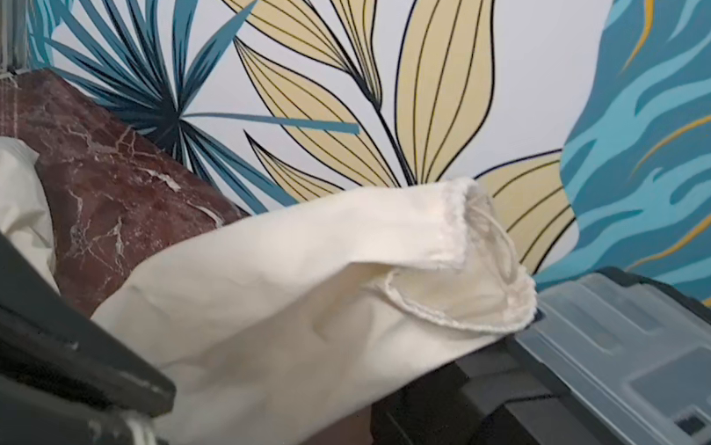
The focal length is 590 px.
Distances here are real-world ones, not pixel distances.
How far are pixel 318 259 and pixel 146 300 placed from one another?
0.389 feet

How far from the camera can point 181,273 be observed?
1.095 feet

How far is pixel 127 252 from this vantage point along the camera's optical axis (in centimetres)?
55.3

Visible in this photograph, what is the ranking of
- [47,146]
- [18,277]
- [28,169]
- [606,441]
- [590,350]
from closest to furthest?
[18,277] < [606,441] < [590,350] < [28,169] < [47,146]

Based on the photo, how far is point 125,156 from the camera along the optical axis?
26.42 inches

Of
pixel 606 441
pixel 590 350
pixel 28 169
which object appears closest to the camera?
pixel 606 441

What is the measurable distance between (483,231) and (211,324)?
149mm

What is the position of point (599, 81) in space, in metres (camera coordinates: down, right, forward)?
(-0.095, 0.160, 0.498)

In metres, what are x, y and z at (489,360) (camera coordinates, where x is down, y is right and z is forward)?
(0.067, 0.062, 0.353)

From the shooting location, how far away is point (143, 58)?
0.67 meters

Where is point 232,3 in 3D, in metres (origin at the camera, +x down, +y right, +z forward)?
(-0.209, -0.125, 0.594)

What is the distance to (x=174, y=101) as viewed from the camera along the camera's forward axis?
67.0 centimetres

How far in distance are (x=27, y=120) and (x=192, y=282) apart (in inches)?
18.40

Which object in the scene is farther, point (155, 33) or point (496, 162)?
point (155, 33)

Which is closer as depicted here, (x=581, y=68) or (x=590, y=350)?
(x=590, y=350)

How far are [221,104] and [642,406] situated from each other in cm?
45.0

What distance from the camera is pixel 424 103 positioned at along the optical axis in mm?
552

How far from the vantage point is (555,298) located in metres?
0.40

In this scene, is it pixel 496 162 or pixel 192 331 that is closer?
pixel 192 331

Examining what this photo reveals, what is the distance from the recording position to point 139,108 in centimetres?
70.0

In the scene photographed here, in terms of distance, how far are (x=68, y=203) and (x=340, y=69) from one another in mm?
302

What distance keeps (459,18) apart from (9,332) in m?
0.48

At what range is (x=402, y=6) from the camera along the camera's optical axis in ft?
1.74
